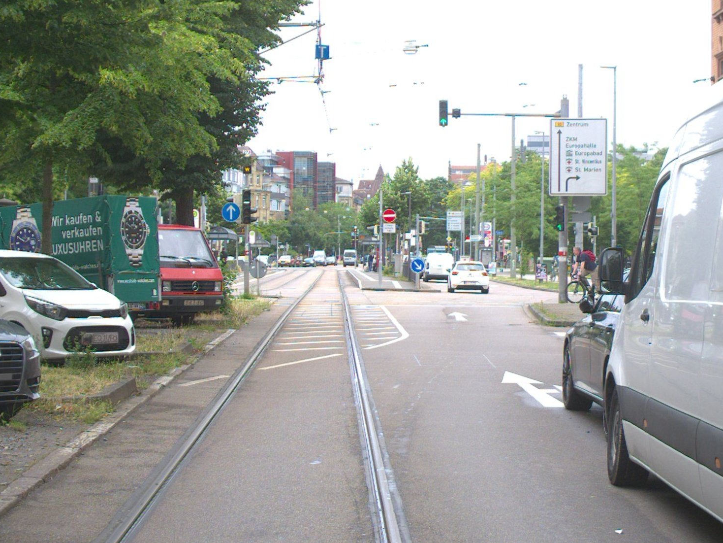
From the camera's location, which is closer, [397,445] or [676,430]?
[676,430]

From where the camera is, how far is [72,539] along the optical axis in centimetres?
890

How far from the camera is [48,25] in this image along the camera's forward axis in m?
16.8

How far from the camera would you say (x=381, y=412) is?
16.4 meters

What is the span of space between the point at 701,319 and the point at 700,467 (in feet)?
2.45

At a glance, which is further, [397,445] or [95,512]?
[397,445]

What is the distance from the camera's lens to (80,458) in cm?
1212

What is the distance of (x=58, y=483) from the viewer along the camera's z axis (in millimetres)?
11068

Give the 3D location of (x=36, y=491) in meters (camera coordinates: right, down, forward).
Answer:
(-2.02, 1.35, 10.48)

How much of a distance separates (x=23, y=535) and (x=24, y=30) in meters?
9.25

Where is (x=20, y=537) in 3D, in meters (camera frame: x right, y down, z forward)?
(-1.80, 1.39, 8.89)

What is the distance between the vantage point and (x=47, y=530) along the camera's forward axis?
29.9 feet

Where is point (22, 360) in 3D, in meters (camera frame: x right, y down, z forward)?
(-2.77, 0.72, 13.77)

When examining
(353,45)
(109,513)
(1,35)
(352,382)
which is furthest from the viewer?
(353,45)

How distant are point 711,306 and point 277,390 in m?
10.5

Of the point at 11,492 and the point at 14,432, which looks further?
the point at 14,432

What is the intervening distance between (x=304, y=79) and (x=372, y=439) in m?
28.0

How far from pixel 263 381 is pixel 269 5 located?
12.3m

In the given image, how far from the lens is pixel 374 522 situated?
958 cm

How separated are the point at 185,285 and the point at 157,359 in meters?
8.98

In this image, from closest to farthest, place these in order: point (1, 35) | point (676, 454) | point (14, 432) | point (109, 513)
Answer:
point (676, 454), point (109, 513), point (14, 432), point (1, 35)

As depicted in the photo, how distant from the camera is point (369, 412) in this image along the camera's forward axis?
16.3 m

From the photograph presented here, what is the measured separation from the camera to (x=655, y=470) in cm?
1030
